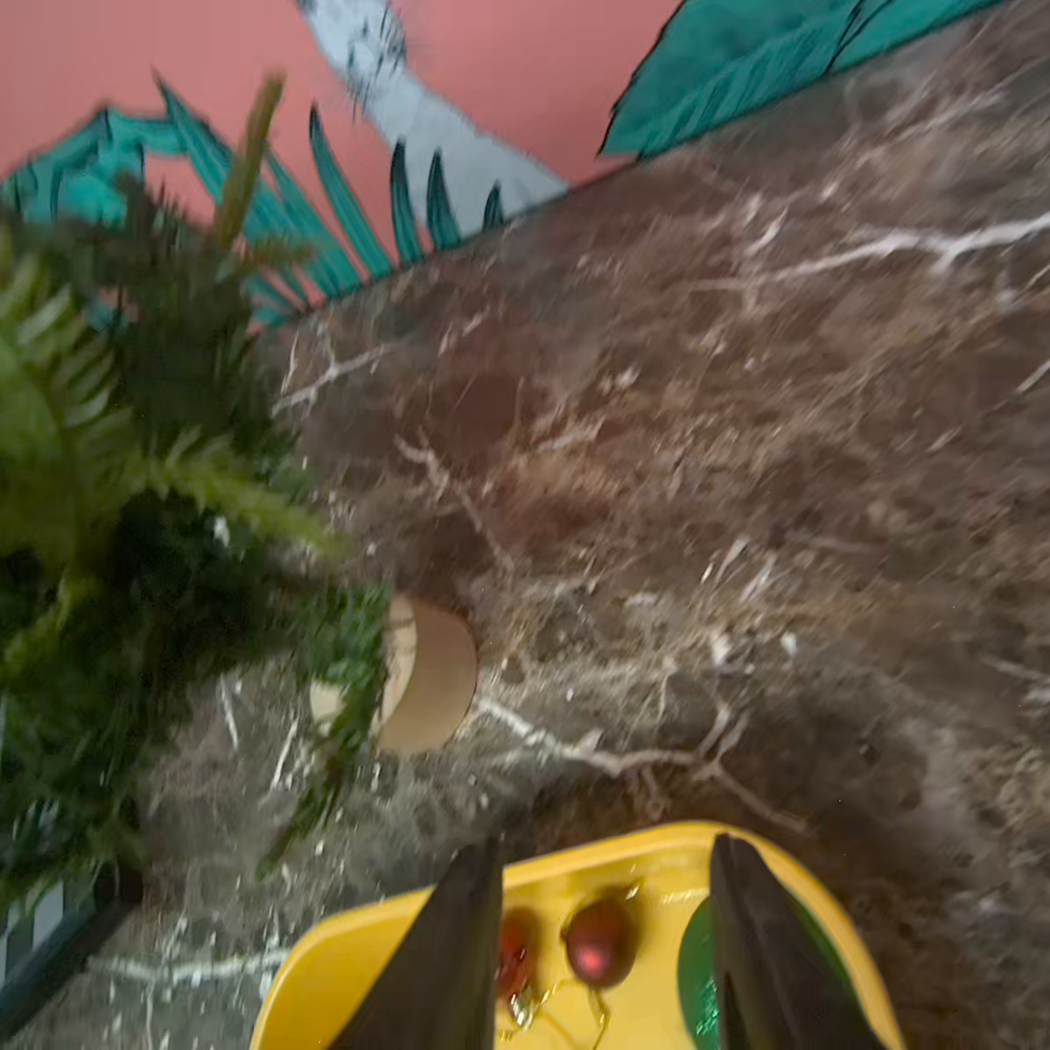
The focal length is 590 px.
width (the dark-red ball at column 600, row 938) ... 0.027 meters.
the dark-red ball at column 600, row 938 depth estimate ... 0.227 meters.
